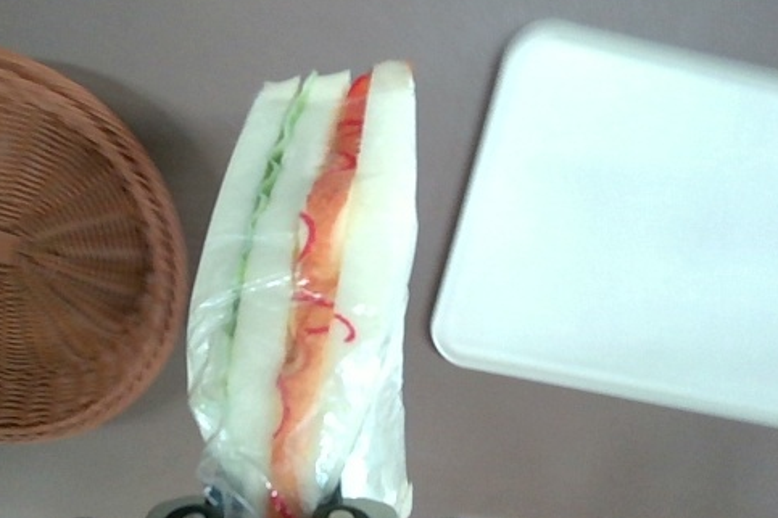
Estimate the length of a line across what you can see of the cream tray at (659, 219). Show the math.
True size ≈ 28.2 cm
Edges: (632, 400), (699, 54)
Size in the image = √((699 - 632)² + (400 - 54)²) = 352 px
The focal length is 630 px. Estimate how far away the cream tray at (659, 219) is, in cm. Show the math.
Distance = focal length × true size / size in the image = 630 × 28.2 / 352 = 50.5 cm
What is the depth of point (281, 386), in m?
0.132
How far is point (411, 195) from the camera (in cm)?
15.8
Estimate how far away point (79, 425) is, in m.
0.479
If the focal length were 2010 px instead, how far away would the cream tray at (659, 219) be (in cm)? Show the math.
Distance = focal length × true size / size in the image = 2010 × 28.2 / 352 = 161.0 cm
